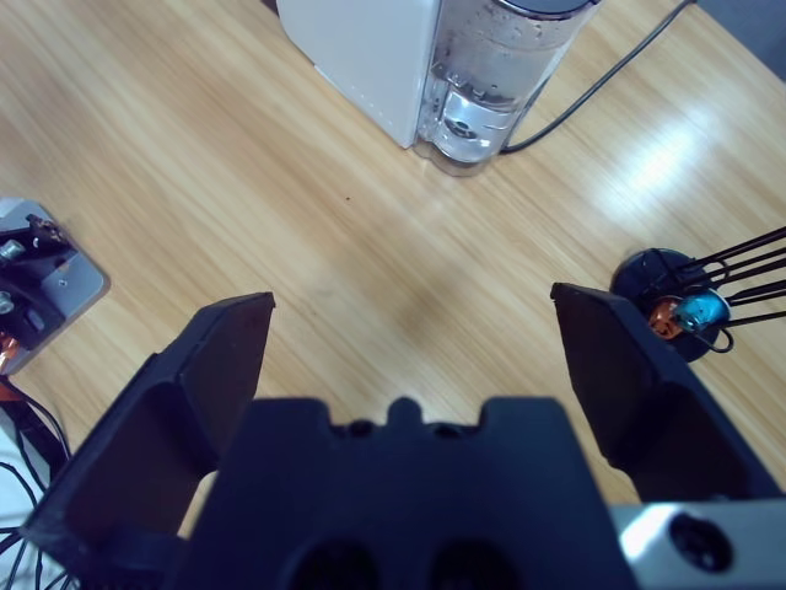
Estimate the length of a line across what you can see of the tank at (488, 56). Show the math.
True size ≈ 8.5 cm
Endpoints: (437, 22), (539, 90)
Size in pixels = √((539 − 437)² + (90 − 22)²) = 123 px
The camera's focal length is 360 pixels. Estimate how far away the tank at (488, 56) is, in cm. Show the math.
Distance from the camera = focal length × true size / size in pixels = 360 × 8.5 / 123 = 24.9 cm
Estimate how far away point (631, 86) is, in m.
0.393
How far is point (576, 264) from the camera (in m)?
0.349
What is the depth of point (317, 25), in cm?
30.6
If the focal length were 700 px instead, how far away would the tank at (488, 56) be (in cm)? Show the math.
Distance from the camera = focal length × true size / size in pixels = 700 × 8.5 / 123 = 48.4 cm
